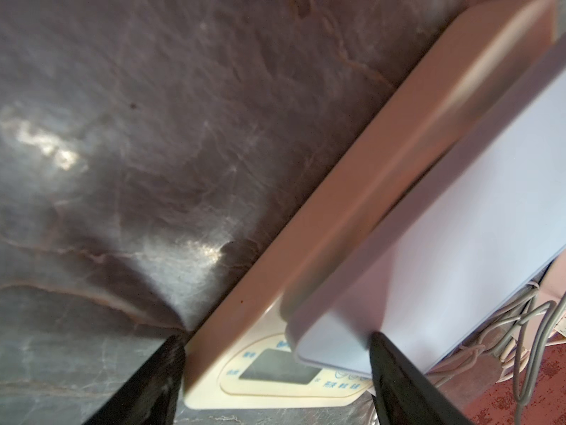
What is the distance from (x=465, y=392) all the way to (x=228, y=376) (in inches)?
24.39

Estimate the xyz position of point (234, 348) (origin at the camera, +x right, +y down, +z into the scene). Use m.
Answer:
(-0.018, 0.046, 0.087)

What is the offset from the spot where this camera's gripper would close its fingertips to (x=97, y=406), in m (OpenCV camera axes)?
(-0.076, 0.027, 0.004)

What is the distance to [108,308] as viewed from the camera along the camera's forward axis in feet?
0.256

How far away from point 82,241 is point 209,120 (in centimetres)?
4.7

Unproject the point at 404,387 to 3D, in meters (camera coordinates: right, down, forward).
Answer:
(0.036, 0.048, 0.072)

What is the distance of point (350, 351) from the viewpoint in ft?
0.314

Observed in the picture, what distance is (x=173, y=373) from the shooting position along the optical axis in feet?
0.276

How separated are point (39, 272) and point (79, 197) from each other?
25 mm

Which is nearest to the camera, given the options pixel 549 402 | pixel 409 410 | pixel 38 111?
pixel 38 111

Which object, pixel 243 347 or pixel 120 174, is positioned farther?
pixel 243 347

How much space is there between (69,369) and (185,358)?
1.56 inches

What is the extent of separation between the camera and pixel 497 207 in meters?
0.084

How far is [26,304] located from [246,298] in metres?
0.064

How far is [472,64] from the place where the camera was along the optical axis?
0.068 m

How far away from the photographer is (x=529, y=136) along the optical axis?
0.071 m

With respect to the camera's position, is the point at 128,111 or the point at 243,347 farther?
the point at 243,347

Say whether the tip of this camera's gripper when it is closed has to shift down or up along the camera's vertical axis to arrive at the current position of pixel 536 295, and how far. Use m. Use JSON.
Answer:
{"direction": "down", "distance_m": 0.045}

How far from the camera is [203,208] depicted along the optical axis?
0.248 feet

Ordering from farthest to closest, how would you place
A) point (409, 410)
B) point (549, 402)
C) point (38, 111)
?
point (549, 402)
point (409, 410)
point (38, 111)

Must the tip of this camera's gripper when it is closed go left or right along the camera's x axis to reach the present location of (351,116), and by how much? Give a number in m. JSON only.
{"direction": "right", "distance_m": 0.026}

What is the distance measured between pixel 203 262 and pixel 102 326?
0.039 meters

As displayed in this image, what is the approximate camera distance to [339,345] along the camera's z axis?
3.53 inches

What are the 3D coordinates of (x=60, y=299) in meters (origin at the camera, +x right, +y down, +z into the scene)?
(-0.067, 0.024, 0.069)

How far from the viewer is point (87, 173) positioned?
0.058 m

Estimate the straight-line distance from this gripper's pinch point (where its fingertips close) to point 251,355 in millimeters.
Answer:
10

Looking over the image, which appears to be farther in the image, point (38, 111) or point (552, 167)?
point (552, 167)
